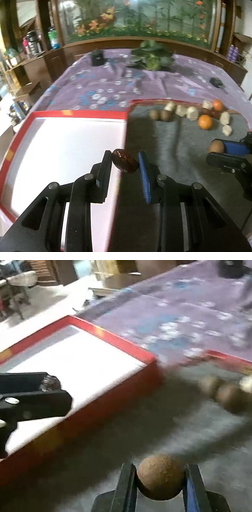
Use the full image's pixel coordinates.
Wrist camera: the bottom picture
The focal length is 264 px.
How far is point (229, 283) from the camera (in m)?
0.468
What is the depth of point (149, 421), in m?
0.245
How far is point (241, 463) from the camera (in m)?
0.197
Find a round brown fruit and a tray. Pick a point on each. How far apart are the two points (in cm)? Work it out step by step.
Round brown fruit: pixel (159, 475), depth: about 10.9 cm
Tray: pixel (84, 357), depth: about 34.7 cm
Offset in the image plane: about 13.7 cm
Depth offset = 34.7 - 10.9 = 23.8 cm
Straight-line distance = sqrt(offset in the image plane^2 + depth offset^2) = sqrt(13.7^2 + 23.8^2) = 27.5 cm
